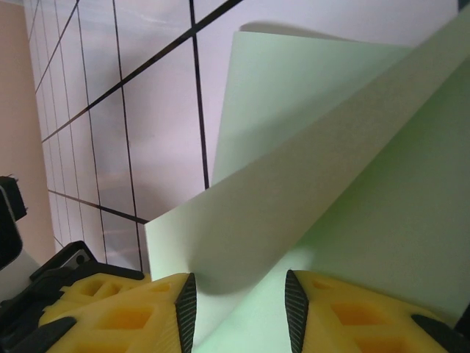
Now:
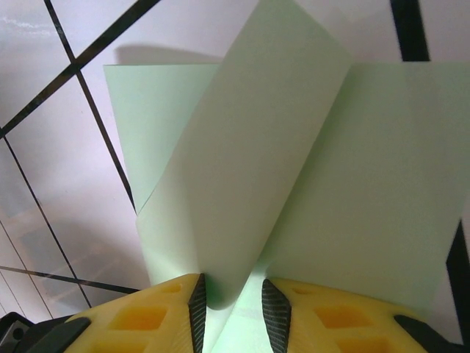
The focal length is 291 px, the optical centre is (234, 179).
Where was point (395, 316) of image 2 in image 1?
on the gripper
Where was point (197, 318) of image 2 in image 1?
on the gripper
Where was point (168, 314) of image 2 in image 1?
on the gripper
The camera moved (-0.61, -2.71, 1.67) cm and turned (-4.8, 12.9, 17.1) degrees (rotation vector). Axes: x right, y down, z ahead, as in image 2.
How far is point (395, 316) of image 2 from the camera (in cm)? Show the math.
In image 1: it moves with the camera, so can't triangulate
Depth by eye: about 6.3 cm
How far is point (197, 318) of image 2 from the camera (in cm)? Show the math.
In image 1: it moves with the camera, so can't triangulate
Depth by eye: about 8.4 cm
